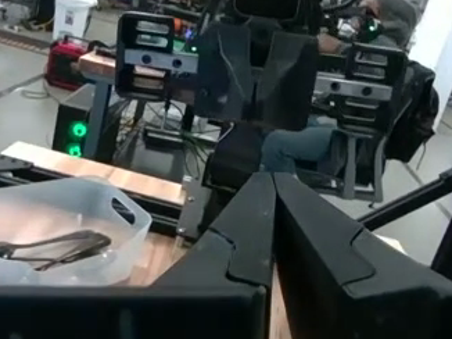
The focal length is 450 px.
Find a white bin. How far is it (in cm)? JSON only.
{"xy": [74, 3], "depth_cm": 468.6}
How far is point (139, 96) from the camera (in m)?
0.31
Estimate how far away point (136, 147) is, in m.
2.65
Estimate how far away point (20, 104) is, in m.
3.28
